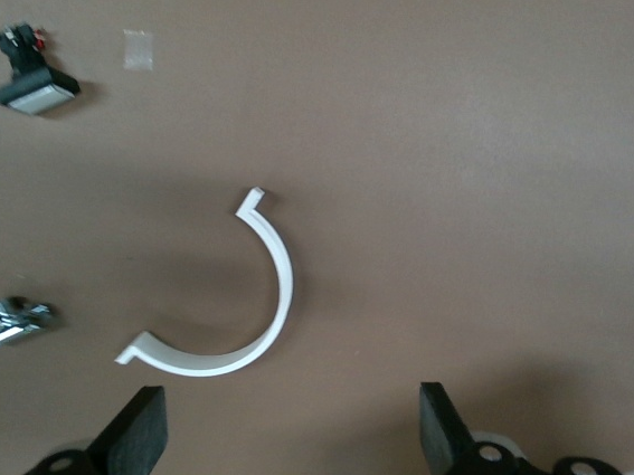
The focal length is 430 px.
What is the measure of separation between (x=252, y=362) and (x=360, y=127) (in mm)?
227

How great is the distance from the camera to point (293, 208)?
36.5 cm

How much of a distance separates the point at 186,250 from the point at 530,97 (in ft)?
1.021

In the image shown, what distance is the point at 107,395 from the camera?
40.5 cm

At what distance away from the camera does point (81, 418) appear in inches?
16.16

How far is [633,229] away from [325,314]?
26.9cm

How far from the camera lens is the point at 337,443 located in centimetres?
40.4

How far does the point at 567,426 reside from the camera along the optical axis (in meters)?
0.392

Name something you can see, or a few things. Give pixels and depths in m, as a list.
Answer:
- white curved strip (284, 302): 0.361 m

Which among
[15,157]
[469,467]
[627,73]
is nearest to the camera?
[469,467]

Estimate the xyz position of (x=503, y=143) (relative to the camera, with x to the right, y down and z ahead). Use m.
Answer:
(0.152, -0.076, 0.348)

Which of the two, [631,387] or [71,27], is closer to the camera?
[71,27]

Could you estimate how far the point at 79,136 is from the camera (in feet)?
1.183

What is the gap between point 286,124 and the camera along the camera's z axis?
35.2 cm

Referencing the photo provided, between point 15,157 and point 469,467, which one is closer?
point 469,467

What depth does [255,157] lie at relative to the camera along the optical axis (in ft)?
1.175

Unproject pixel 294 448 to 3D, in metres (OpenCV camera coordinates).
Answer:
(-0.021, 0.198, 0.407)

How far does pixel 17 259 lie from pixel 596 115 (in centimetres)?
50.5
